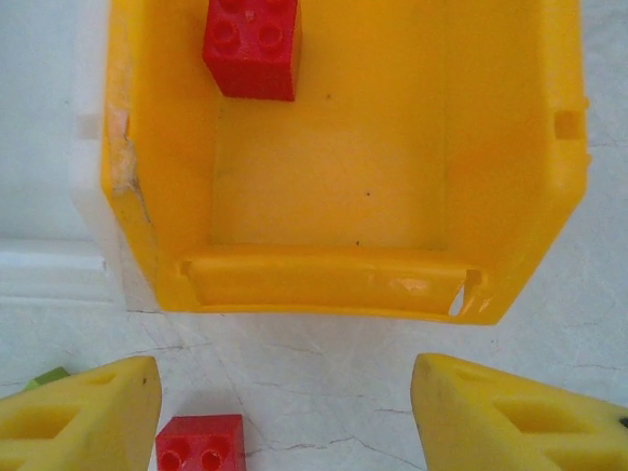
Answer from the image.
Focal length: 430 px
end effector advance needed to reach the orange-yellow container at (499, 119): 5.9 cm
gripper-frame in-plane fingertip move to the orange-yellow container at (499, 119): 6.5 cm right / 4.3 cm up
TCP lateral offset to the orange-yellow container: 6.5 cm right
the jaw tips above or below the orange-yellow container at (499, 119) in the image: below
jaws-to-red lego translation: 3.1 cm left / 7.9 cm down / 3.5 cm forward
